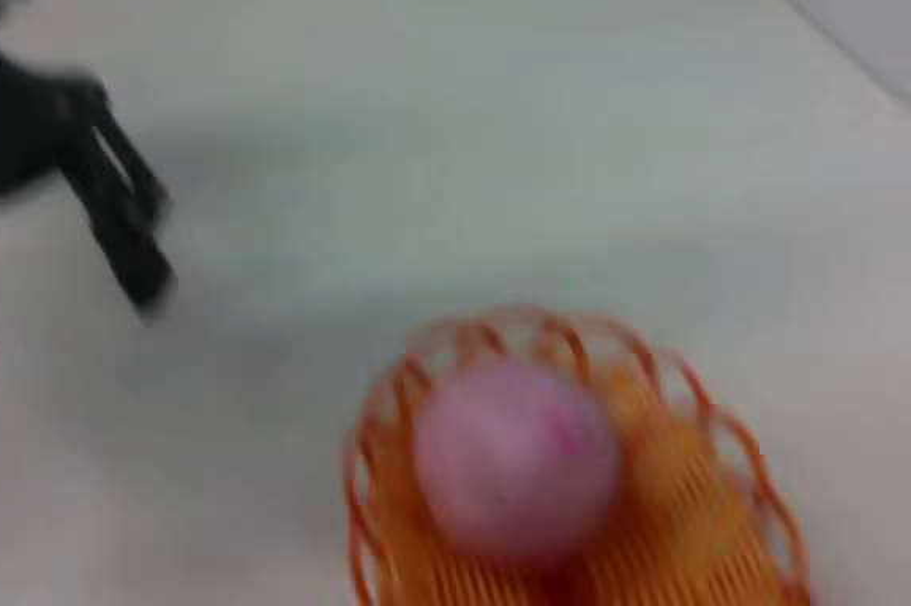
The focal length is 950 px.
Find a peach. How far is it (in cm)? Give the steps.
Pixel: (517, 464)
Endpoints: (452, 374), (580, 546)
Size in the image = sqrt((580 - 452)^2 + (546 - 374)^2) = 214 px
Actual size ≈ 6.4 cm
Depth = focal length * actual size / size in the image = 950 * 6.4 / 214 = 28.4 cm
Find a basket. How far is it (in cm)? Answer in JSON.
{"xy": [704, 510], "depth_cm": 29.6}
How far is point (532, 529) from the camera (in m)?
0.27
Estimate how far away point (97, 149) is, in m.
0.29
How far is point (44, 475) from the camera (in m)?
0.34
